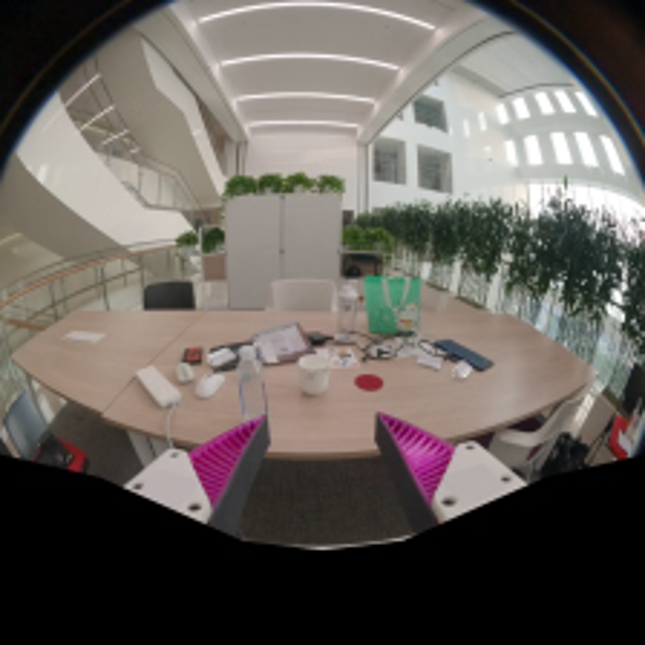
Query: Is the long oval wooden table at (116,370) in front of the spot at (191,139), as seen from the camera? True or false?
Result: true
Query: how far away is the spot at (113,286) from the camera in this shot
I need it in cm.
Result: 326.8cm, roughly.
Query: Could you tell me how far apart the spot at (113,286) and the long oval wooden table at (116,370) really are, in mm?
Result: I'd say 4035mm.
